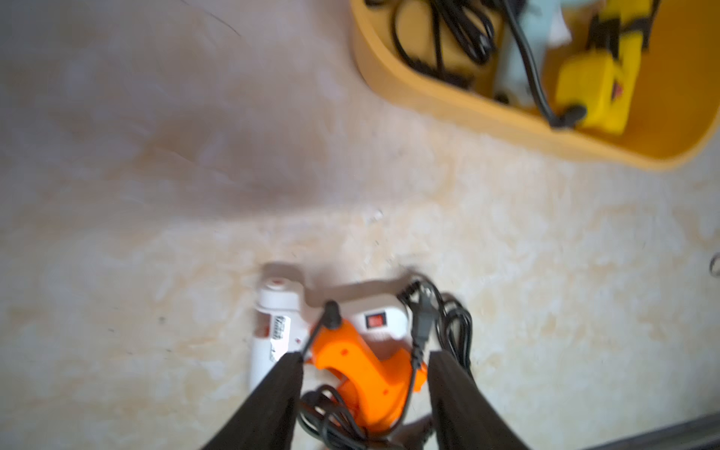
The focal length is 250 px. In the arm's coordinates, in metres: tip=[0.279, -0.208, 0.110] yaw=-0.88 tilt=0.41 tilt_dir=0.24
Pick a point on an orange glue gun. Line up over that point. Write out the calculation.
Orange glue gun: at (351, 357)
Where the gripper would land: (338, 279)
Offset right in the picture ≈ 0.004 m
Offset up in the picture ≈ -0.037 m
Picture right, in the arm's axes = (cos(yaw), sin(yaw)) = (cos(-0.88), sin(-0.88)) = (0.637, -0.771)
Picture up, in the arm's axes = (-sin(yaw), cos(yaw)) = (0.771, 0.637)
Move = offset right · picture right + offset up · picture up = 0.004 · (0.637, -0.771) + (-0.037) · (0.771, 0.637) = (-0.026, -0.027) m
New position = tip + move = (0.279, -0.208) + (-0.026, -0.027) = (0.253, -0.235) m
Length of the move = √((-0.026)² + (-0.027)²) = 0.037 m
Lined up before the move (within 0.02 m)? 0.037 ≥ 0.02, so no
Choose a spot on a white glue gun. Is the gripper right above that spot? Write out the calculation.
White glue gun: at (272, 335)
Where the gripper would land: (338, 279)
Offset right in the picture ≈ -0.046 m
Offset up in the picture ≈ -0.027 m
Picture right, in the arm's axes = (cos(yaw), sin(yaw)) = (cos(-0.88), sin(-0.88)) = (0.637, -0.771)
Picture up, in the arm's axes = (-sin(yaw), cos(yaw)) = (0.771, 0.637)
Move = offset right · picture right + offset up · picture up = -0.046 · (0.637, -0.771) + (-0.027) · (0.771, 0.637) = (-0.050, 0.018) m
New position = tip + move = (0.279, -0.208) + (-0.050, 0.018) = (0.229, -0.190) m
Length of the move = √((-0.050)² + 0.018²) = 0.053 m
Lined up (within 0.02 m)? 0.053 ≥ 0.02, so no
